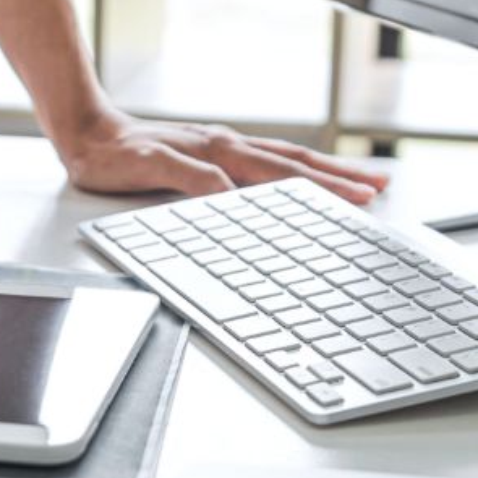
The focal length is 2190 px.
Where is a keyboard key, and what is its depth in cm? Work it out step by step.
Pixel: (201, 289)
Endpoints: (153, 263), (245, 315)
Size in pixels = sqrt((245 - 153)^2 + (315 - 263)^2) = 106 px
Actual size ≈ 5.0 cm
Depth = focal length * actual size / size in pixels = 2190 * 5.0 / 106 = 103.3 cm
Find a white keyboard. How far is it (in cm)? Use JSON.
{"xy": [337, 305], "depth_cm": 99.8}
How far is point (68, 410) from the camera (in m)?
0.899
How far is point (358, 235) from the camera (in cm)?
108.4
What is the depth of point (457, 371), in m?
0.933
